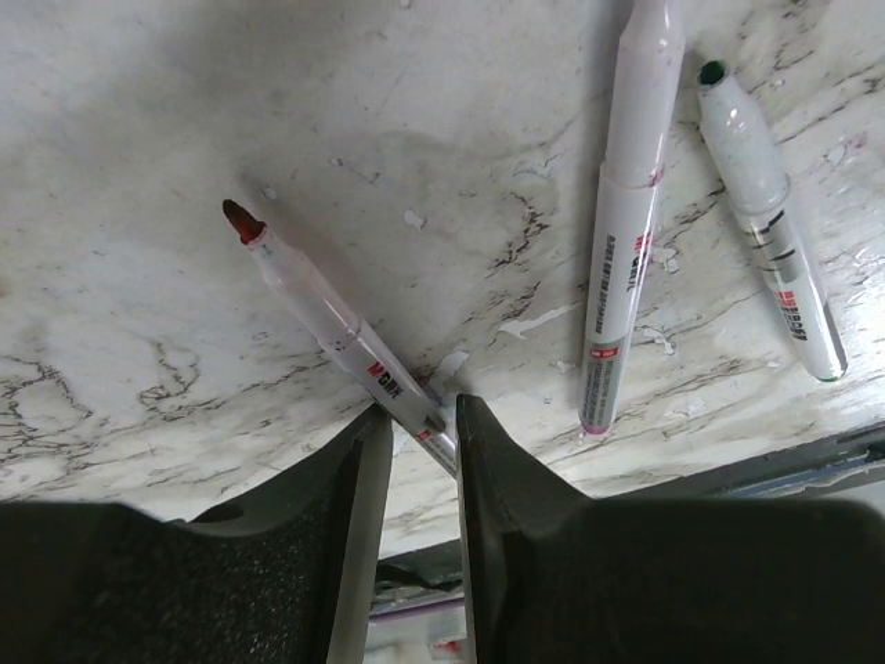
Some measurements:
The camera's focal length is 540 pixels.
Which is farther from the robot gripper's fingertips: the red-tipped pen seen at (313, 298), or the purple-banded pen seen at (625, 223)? purple-banded pen
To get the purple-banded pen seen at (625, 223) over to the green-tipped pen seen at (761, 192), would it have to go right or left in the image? right
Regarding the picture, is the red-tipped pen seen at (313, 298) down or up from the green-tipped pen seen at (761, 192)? down
